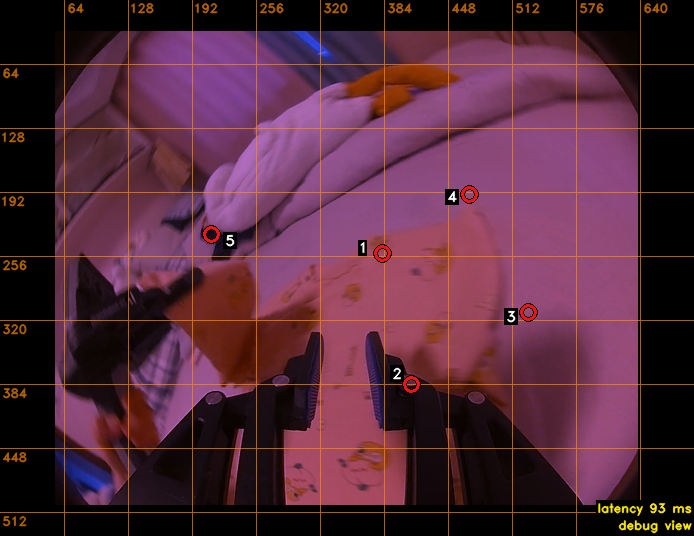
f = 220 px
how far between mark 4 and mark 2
Approx. 23.0cm.
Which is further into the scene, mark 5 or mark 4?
Mark 5.
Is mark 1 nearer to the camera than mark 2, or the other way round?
Mark 2.
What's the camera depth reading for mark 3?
Approx. 11.7cm.
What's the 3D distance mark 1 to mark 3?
Approx. 17.5cm.
